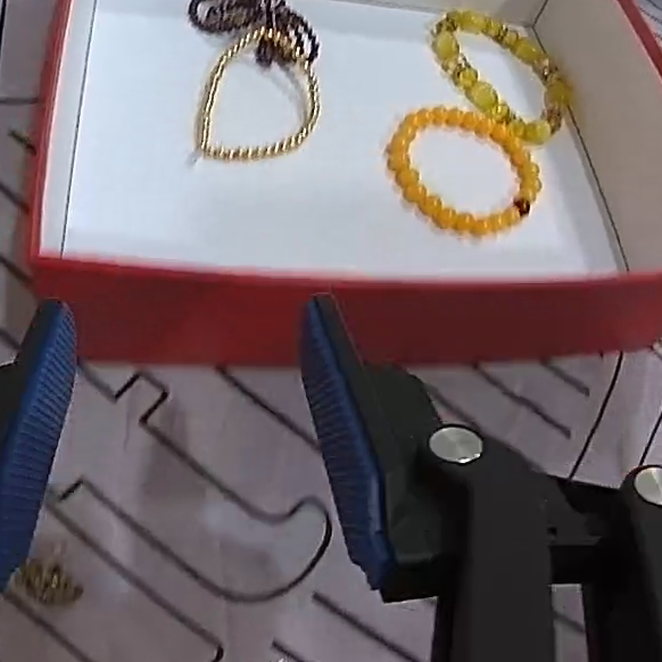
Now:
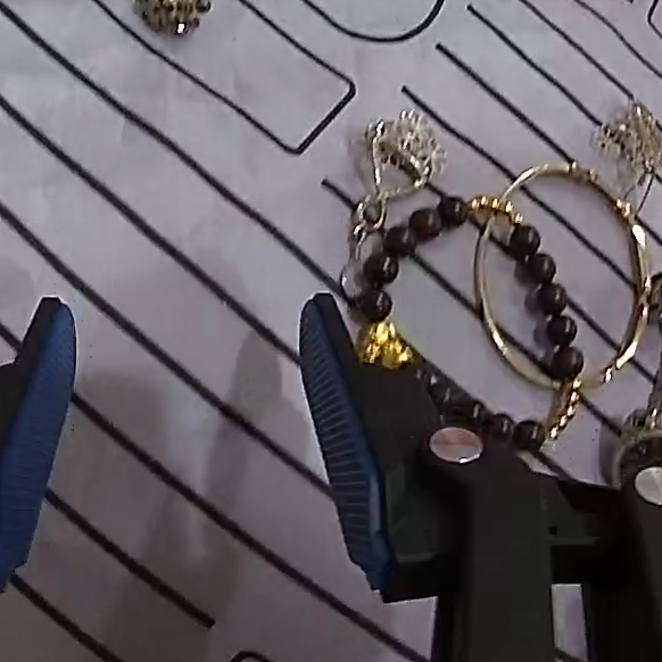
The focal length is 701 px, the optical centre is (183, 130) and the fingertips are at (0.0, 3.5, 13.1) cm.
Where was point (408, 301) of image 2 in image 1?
out of view
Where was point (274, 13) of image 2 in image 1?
[150, 577]
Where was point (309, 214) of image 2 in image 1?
out of view
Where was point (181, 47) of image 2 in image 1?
[59, 615]
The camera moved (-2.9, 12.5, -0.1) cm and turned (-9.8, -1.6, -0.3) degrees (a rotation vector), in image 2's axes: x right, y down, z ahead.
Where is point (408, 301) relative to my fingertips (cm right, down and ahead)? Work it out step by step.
Match in image 1: out of view, so can't triangulate
Depth ≈ 15.1 cm
Right of the camera ≈ 5.1 cm
Down from the camera ≈ 3.9 cm
From the fingertips = (right, down, depth) - fingertips = (5.1, 3.9, 15.1) - (0.0, 3.5, 13.1) = (5.1, 0.4, 2.0) cm
Between the fingers? no
